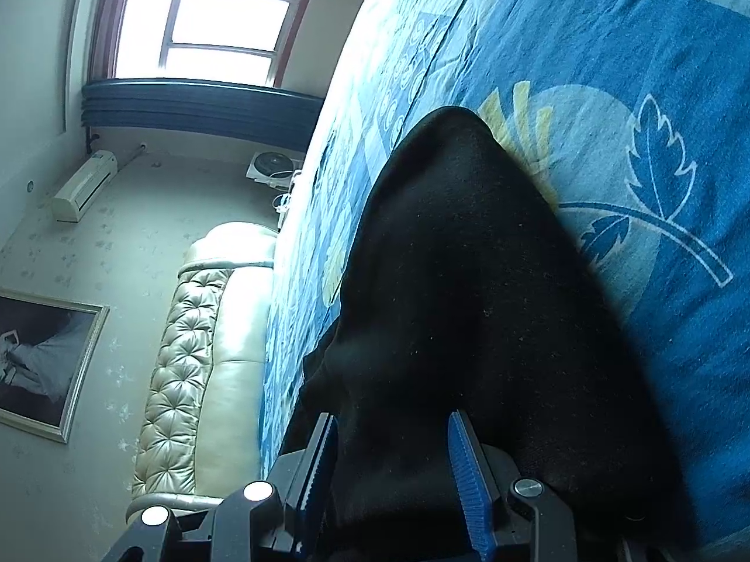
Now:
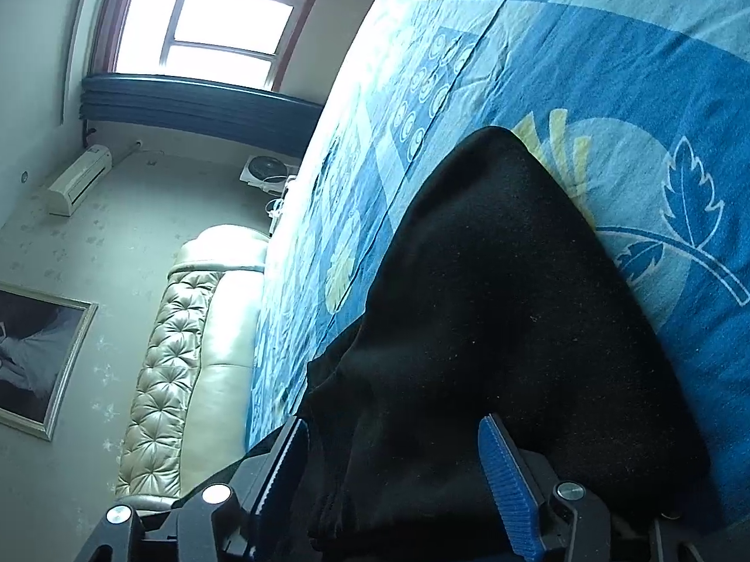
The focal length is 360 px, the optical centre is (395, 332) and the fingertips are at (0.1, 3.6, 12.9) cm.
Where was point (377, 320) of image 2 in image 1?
[351, 314]
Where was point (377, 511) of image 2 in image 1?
[351, 504]
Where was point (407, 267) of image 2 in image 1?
[369, 259]
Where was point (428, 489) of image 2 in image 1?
[398, 483]
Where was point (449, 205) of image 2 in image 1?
[404, 193]
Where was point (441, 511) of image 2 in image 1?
[410, 505]
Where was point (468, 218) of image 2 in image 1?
[420, 205]
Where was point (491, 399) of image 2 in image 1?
[456, 395]
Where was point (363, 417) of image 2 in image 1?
[342, 411]
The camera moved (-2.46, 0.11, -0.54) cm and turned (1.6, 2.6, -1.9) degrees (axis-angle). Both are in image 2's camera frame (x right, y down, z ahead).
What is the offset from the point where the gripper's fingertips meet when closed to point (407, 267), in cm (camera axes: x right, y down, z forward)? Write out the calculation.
Match in image 1: (369, 259)
Lens distortion: small
Corrected for the turn = (369, 259) rotated by (-1.6, -2.6, 1.9) degrees = (355, 268)
Parallax in x = 355 - 407 = -52 px
Pixels from centre = 355 - 395 = -40 px
Depth = (focal length * move right - pixels from centre * move ahead) / parallax = (360 * (-2.46) - (-40) * (-0.54)) / (-52) = (-885.6 - 21.6) / (-52) = -907.2 / (-52) = 17.4 cm
Right of the camera = (x - centre x) * depth / focal length = (407 - 395) * 17.4 / 360 = 0.6 cm
Down from the camera = (y - centre y) * depth / focal length = (267 - 332) * 17.4 / 360 = -3.1 cm
From the fingertips = (right, down, depth) - fingertips = (0.6, -3.1, 17.4) - (0.1, 3.6, 12.9) = (0.5, -6.7, 4.5) cm
Would the fingertips close on that exact spot? no
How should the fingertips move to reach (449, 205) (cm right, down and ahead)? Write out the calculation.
Match in image 1: (404, 193)
Lens distortion: small
Corrected for the turn = (404, 193) rotated by (-1.6, -2.6, 1.9) degrees = (392, 205)
Parallax in x = 392 - 449 = -57 px
Pixels from centre = 392 - 395 = -3 px
Depth = (focal length * move right - pixels from centre * move ahead) / parallax = (360 * (-2.46) - (-3) * (-0.54)) / (-57) = (-885.6 - 1.62) / (-57) = -887.22 / (-57) = 15.6 cm
Right of the camera: about 2.5 cm
Down from the camera: about -5.8 cm
From the fingertips = (right, down, depth) - fingertips = (2.5, -5.8, 15.6) - (0.1, 3.6, 12.9) = (2.4, -9.4, 2.7) cm
Would the fingertips close on that exact spot? no
